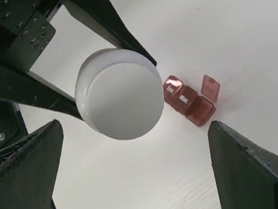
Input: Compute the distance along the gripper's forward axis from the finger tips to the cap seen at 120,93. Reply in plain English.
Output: Around 1.2cm to go.
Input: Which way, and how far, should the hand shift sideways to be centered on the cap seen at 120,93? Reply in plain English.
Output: 0.7cm to the left or so.
